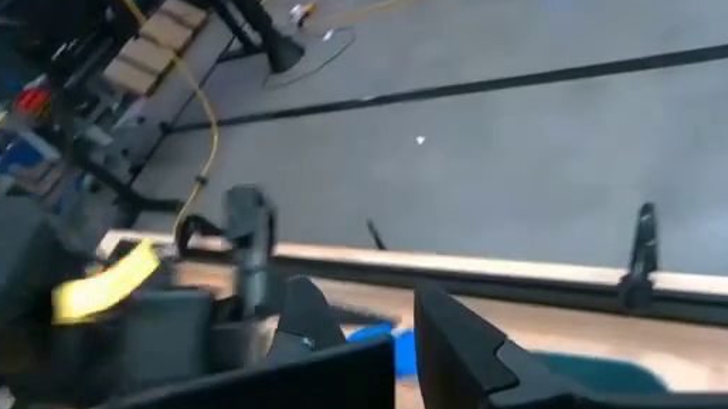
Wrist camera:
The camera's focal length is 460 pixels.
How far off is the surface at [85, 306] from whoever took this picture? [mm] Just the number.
214

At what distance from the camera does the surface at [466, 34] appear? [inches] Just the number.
88.9

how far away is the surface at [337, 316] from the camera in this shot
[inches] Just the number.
10.4

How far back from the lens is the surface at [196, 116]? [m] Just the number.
3.197

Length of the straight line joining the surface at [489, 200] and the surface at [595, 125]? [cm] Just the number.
44.0

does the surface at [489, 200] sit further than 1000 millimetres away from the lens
yes

